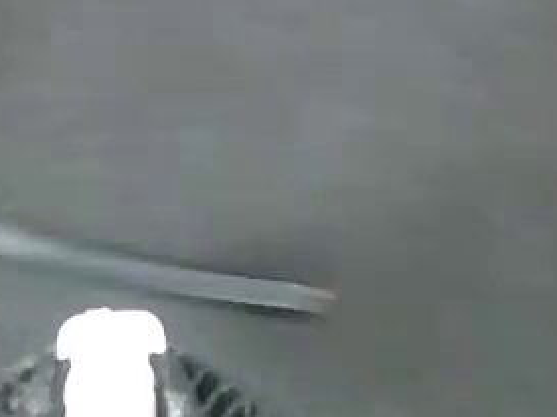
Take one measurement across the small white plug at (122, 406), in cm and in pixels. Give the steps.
Real size ~ 1.2 cm
Edges: (63, 406), (156, 406)
Size in the image = 156 - 63 = 93 px
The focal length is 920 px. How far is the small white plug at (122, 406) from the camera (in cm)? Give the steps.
Distance from the camera = focal length * real size / size in the image = 920 * 1.2 / 93 = 11.9 cm
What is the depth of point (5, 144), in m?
0.17
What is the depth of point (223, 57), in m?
0.17
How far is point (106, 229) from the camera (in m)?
0.17
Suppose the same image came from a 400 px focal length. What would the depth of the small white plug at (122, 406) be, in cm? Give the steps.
Distance from the camera = focal length * real size / size in the image = 400 * 1.2 / 93 = 5.2 cm
